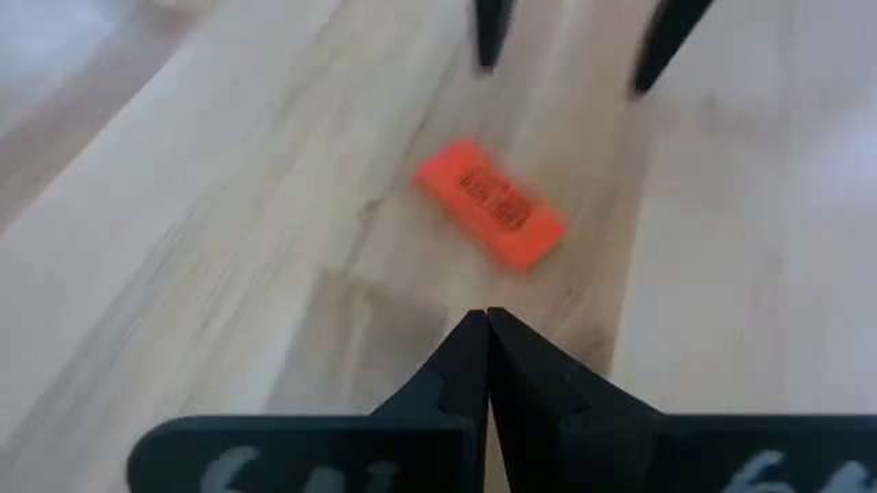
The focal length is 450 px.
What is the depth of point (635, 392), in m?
0.112
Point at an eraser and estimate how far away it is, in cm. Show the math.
Location: (492, 206)
Edge pixels: (430, 156), (546, 252)
Size in the image = sqrt((546 - 430)^2 + (252 - 156)^2) = 151 px
Physical size ≈ 4.8 cm
Distance from the camera = focal length * physical size / size in the image = 450 * 4.8 / 151 = 14.3 cm
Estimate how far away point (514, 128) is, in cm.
15.1
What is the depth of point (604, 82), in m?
0.163
